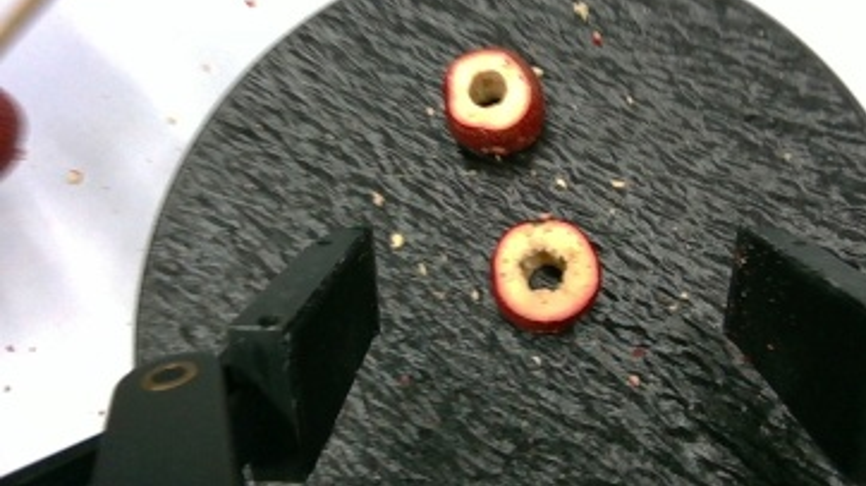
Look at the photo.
### Find the true width of the round fruit slice at (546, 271).
roughly 1.1in

### i need the depth for the round fruit slice at (546, 271)
roughly 5.4in

### depth from camera for the black textured plate
roughly 5.3in

